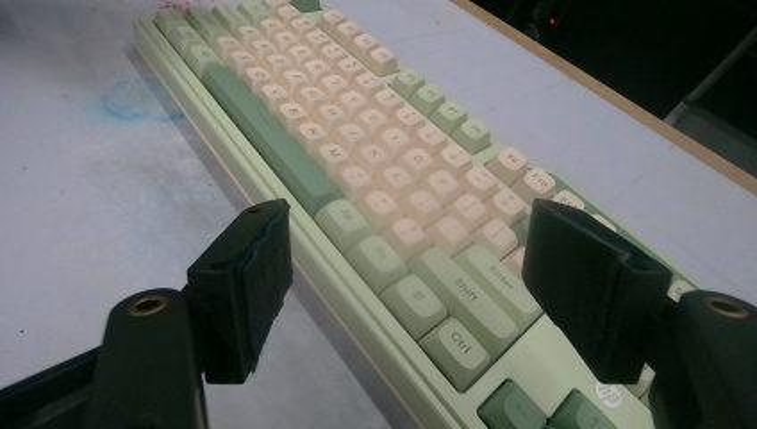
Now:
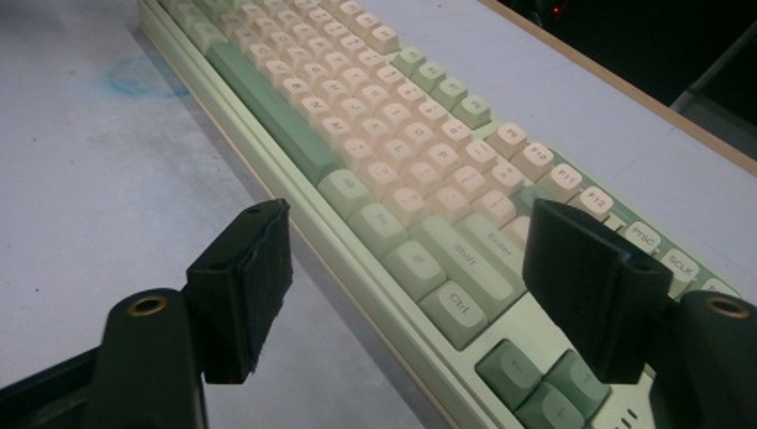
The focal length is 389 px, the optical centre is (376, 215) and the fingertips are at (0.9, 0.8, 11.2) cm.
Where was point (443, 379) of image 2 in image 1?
[443, 422]
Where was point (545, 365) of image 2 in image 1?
[550, 407]
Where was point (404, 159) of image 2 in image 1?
[403, 188]
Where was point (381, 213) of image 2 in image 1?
[380, 246]
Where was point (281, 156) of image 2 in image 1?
[277, 185]
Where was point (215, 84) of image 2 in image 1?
[210, 109]
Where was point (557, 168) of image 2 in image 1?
[559, 195]
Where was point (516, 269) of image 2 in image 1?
[519, 303]
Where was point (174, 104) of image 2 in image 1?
[168, 129]
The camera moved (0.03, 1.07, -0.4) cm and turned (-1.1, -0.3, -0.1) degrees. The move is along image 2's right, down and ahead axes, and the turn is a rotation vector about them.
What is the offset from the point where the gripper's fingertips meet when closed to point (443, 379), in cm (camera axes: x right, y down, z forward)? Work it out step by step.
In image 1: (443, 422)
Lens distortion: small
With the camera's turn undone = (443, 422) rotated by (1.1, 0.3, 0.1) degrees = (444, 413)
Disparity in y = 413 - 379 = 34 px
Pixels from centre = 413 - 215 = 198 px
Depth = (focal length * move down - pixels from centre * move ahead) / disparity = (389 * 1.07 - 198 * (-0.4)) / 34 = (416.23 - (-79.2)) / 34 = 495.43 / 34 = 14.6 cm
Right of the camera = (x - centre x) * depth / focal length = (443 - 376) * 14.6 / 389 = 2.5 cm
Down from the camera = (y - centre y) * depth / focal length = (379 - 215) * 14.6 / 389 = 6.2 cm
From the fingertips = (right, down, depth) - fingertips = (2.5, 6.2, 14.6) - (0.9, 0.8, 11.2) = (1.6, 5.4, 3.4) cm
Would closing now pinch that exact spot? no
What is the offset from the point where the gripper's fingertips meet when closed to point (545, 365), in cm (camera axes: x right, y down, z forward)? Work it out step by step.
In image 1: (550, 407)
Lens distortion: small
With the camera's turn undone = (550, 407) rotated by (1.1, 0.3, 0.1) degrees = (551, 399)
Disparity in y = 399 - 365 = 34 px
Pixels from centre = 399 - 215 = 184 px
Depth = (focal length * move down - pixels from centre * move ahead) / disparity = (389 * 1.07 - 184 * (-0.4)) / 34 = (416.23 - (-73.6)) / 34 = 489.83 / 34 = 14.4 cm
Right of the camera = (x - centre x) * depth / focal length = (545 - 376) * 14.4 / 389 = 6.3 cm
Down from the camera = (y - centre y) * depth / focal length = (365 - 215) * 14.4 / 389 = 5.6 cm
From the fingertips = (right, down, depth) - fingertips = (6.3, 5.6, 14.4) - (0.9, 0.8, 11.2) = (5.4, 4.8, 3.2) cm
Would closing now pinch that exact spot? no
